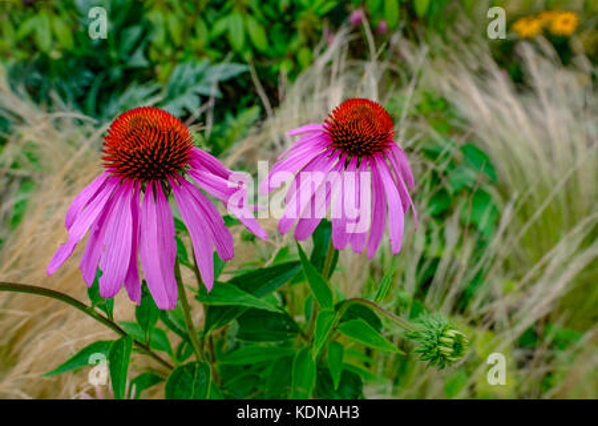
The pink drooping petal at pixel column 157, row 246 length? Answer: Probably 5.2 cm.
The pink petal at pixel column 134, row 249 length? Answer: Probably 5.0 cm.
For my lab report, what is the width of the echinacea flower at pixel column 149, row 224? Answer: About 8.0 cm.
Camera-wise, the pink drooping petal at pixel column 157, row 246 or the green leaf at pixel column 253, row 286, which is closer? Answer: It looks like the pink drooping petal is nearer.
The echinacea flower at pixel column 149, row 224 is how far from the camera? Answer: 28.0 cm from the camera.
